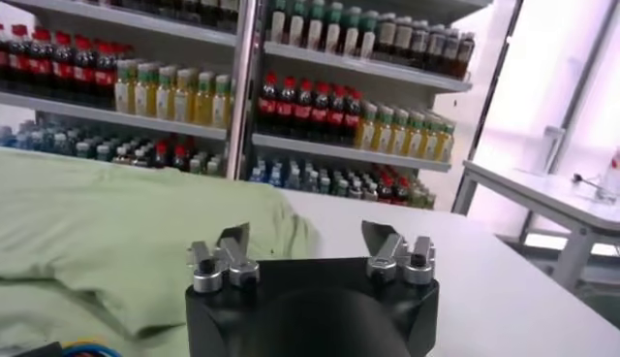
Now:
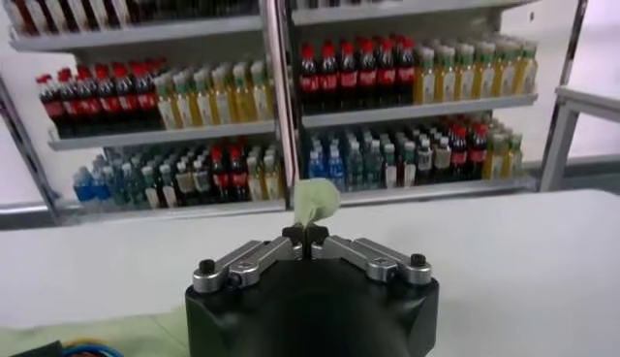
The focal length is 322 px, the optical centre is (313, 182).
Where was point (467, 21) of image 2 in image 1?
[408, 94]
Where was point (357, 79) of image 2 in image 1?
[310, 113]
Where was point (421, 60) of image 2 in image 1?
[366, 112]
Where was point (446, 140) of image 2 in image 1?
[374, 185]
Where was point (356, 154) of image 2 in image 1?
[295, 180]
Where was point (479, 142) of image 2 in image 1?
[401, 193]
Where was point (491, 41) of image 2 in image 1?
[423, 113]
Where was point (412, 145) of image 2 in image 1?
[345, 182]
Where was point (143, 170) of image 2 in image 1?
[78, 145]
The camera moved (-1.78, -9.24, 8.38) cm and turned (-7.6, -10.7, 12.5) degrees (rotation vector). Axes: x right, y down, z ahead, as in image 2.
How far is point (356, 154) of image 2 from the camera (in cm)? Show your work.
Match in image 1: (295, 180)
Lens distortion: small
Without the rotation = (295, 180) rotated by (7.6, 10.7, -12.5) degrees = (350, 134)
Disparity in y = 134 − 154 = -20 px
Pixels from centre = 134 − 182 = -48 px
Depth = (focal length × move down − pixels from centre × move ahead) ÷ disparity = (322 × (-9.24) − (-48) × 8.38) ÷ (-20) = (-2975.28 − (-402.24)) ÷ (-20) = -2573.04 ÷ (-20) = 128.7 cm
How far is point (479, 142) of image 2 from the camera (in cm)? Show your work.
Match in image 1: (401, 193)
Lens distortion: small
Without the rotation = (401, 193) rotated by (7.6, 10.7, -12.5) degrees = (466, 122)
Disparity in y = 122 − 142 = -20 px
Pixels from centre = 122 − 182 = -60 px
Depth = (focal length × move down − pixels from centre × move ahead) ÷ disparity = (322 × (-9.24) − (-60) × 8.38) ÷ (-20) = (-2975.28 − (-502.8)) ÷ (-20) = -2472.48 ÷ (-20) = 123.6 cm
